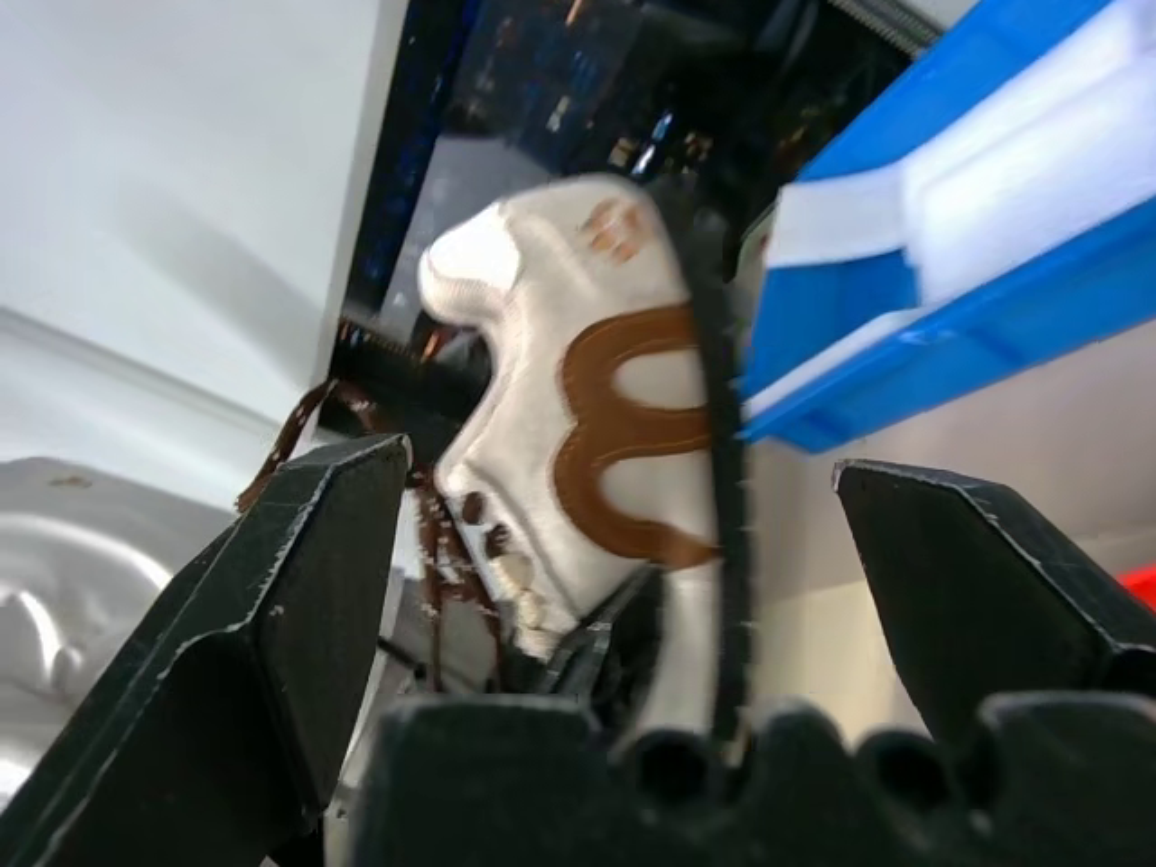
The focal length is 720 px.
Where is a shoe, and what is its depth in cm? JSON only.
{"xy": [596, 456], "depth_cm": 14.7}
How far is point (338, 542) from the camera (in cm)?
7.4
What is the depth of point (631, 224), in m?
0.155
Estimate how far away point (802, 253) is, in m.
0.515
